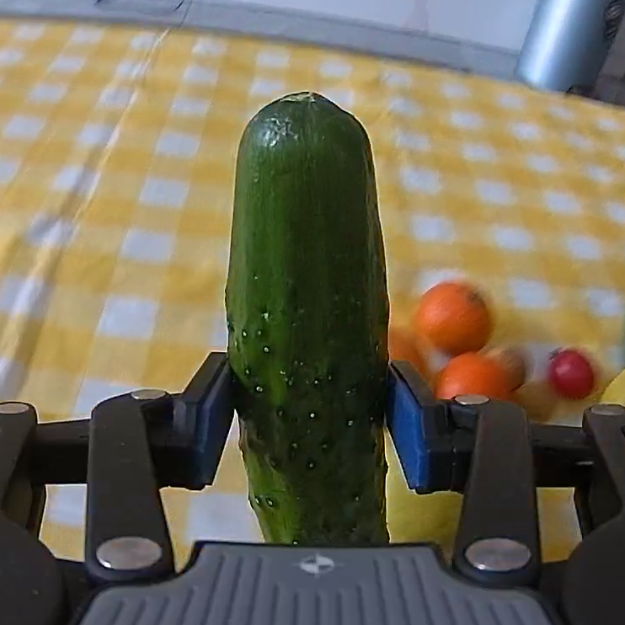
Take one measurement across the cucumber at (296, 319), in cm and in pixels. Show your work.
Actual size: about 3.3 cm
Endpoints: (227, 319), (387, 319)
Size in the image = 387 - 227 = 160 px
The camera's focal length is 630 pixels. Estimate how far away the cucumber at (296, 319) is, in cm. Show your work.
Depth = focal length * actual size / size in the image = 630 * 3.3 / 160 = 13.0 cm
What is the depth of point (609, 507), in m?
0.073
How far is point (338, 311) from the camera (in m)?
0.123
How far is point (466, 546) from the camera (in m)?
0.063
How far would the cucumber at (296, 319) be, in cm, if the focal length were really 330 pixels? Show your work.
Depth = focal length * actual size / size in the image = 330 * 3.3 / 160 = 6.8 cm
